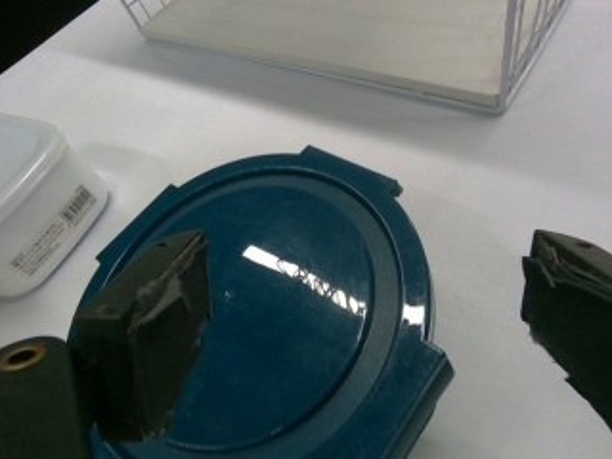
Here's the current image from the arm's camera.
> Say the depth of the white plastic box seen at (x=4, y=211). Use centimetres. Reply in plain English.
Maybe 25.7 cm.
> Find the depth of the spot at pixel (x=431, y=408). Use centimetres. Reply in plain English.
Roughly 12.6 cm.
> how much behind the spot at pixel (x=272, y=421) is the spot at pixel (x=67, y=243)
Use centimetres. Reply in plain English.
Just about 16.6 cm.
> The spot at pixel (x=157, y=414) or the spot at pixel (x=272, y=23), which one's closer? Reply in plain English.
The spot at pixel (x=157, y=414) is nearer.
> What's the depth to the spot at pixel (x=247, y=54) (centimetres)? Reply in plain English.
Maybe 37.5 cm.
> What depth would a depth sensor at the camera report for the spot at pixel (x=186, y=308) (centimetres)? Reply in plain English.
It's roughly 8.5 cm from the lens.
